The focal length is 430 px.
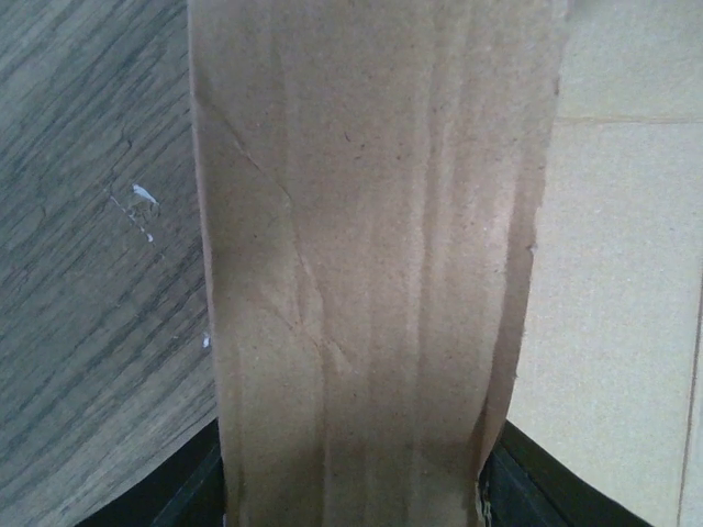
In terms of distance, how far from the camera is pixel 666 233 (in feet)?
0.545

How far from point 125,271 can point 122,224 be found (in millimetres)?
19

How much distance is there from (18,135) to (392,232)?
18.0cm

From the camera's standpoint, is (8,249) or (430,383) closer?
(430,383)

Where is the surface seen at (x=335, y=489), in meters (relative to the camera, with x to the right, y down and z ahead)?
(-0.003, 0.038, 0.073)

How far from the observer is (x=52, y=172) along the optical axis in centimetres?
17.1

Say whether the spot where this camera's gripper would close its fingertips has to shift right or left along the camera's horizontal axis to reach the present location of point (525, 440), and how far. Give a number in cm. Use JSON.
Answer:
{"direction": "right", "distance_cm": 2.7}

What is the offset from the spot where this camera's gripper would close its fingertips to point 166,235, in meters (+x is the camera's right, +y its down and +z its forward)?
(-0.076, -0.047, 0.076)

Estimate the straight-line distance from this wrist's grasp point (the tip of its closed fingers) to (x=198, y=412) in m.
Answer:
0.107

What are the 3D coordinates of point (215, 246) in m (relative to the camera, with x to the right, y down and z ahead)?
(-0.022, -0.003, 0.068)

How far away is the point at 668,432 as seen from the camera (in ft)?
0.552

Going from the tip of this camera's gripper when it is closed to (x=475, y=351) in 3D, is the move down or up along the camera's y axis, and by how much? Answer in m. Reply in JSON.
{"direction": "up", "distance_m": 0.021}

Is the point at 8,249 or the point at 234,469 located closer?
the point at 234,469

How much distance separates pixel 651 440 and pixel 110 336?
22.2 cm

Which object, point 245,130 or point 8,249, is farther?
point 8,249

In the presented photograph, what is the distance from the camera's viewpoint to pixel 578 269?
6.68 inches

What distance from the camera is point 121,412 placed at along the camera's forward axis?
0.176m

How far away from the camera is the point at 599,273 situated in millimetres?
169

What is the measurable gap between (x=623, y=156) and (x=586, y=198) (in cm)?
2.1

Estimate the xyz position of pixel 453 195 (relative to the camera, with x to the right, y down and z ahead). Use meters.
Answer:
(0.016, -0.011, 0.069)

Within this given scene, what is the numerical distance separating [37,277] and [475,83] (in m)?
0.187

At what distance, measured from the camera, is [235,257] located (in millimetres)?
69

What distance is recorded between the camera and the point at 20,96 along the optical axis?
0.170 metres

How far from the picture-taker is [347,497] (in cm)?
7.3

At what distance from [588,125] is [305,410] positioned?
157 millimetres
